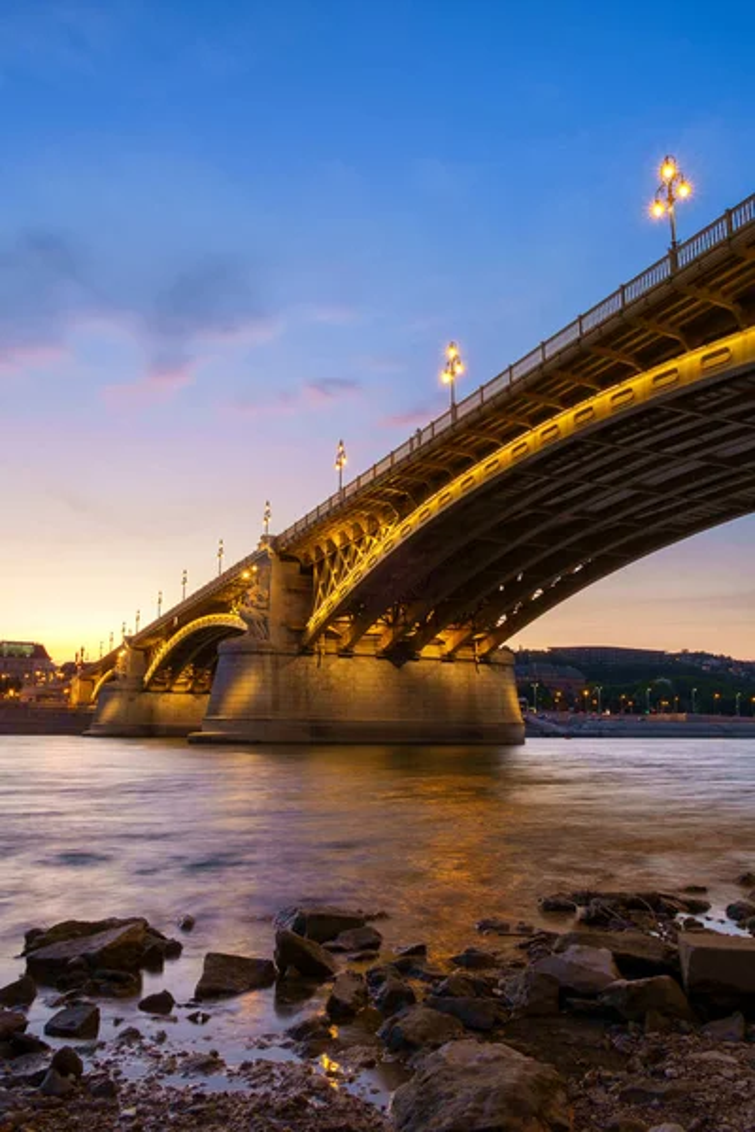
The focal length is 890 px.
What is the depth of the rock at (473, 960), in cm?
581.6
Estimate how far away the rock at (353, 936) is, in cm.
645.3
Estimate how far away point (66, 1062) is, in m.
3.859
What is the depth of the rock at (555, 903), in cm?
781.2
